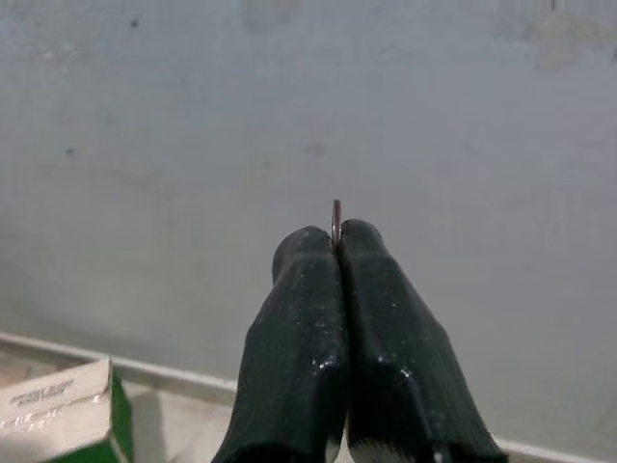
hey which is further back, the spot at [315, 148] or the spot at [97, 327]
Looks like the spot at [97, 327].
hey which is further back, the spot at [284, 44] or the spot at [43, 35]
Looks like the spot at [43, 35].
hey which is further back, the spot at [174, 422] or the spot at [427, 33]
Looks like the spot at [174, 422].
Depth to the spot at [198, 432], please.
35.6 inches or so.
